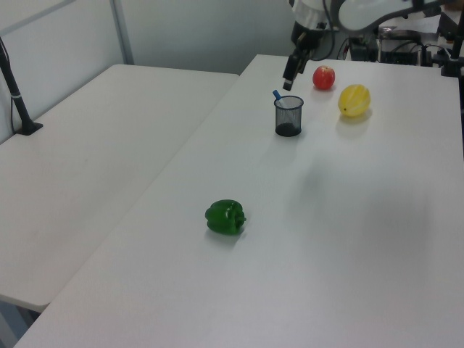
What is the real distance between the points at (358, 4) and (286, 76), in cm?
26.6
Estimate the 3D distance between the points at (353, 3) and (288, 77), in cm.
25.9
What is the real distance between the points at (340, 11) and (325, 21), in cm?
12.4
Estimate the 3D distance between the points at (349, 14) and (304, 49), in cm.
19.6
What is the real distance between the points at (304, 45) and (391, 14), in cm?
23.3
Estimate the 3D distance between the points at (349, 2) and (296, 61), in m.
0.213
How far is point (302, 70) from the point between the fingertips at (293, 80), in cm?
4.5
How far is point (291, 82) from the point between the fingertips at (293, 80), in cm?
5.6
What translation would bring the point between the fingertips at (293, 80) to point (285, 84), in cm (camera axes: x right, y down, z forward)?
-2.7, 2.1, -4.9
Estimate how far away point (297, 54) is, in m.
1.048
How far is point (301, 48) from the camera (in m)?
1.039
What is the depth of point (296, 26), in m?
1.023
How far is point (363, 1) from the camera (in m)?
0.834
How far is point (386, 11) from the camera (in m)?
0.839
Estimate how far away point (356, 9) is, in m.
0.842
